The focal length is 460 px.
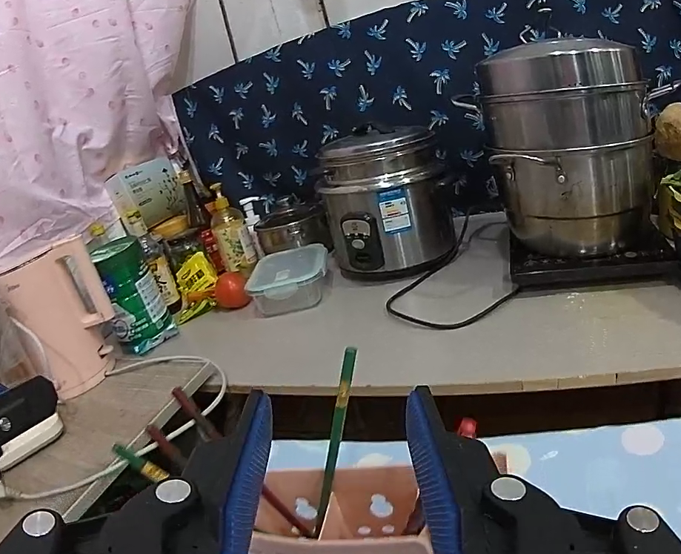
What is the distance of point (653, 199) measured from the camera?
61.5cm

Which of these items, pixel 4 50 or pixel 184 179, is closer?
pixel 4 50

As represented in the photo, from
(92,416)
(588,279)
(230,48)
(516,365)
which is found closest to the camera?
(516,365)

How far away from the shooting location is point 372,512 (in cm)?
30.7

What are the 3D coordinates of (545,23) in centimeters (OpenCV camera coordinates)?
(43.3, -53.8, 79.4)

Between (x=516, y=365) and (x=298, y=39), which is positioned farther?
(x=298, y=39)

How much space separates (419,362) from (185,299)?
594 millimetres

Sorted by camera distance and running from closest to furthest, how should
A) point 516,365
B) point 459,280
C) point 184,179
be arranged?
point 516,365 < point 459,280 < point 184,179

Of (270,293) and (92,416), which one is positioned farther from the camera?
(270,293)

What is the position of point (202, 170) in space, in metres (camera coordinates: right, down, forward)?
(-0.392, -0.306, 1.246)

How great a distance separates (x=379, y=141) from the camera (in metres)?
0.775

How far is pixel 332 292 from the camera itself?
878 millimetres

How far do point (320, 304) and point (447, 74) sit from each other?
567 mm

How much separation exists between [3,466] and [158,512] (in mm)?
647

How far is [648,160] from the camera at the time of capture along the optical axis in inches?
22.51

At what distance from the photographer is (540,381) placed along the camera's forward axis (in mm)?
488

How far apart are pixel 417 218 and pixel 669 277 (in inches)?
17.82

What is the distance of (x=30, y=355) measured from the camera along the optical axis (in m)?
0.610

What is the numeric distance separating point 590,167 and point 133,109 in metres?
1.028

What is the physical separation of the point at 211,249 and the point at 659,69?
3.614ft

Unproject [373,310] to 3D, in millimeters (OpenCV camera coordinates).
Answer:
(56, 56, 767)

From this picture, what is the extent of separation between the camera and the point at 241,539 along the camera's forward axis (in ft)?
0.250

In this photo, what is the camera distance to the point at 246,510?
0.083 m
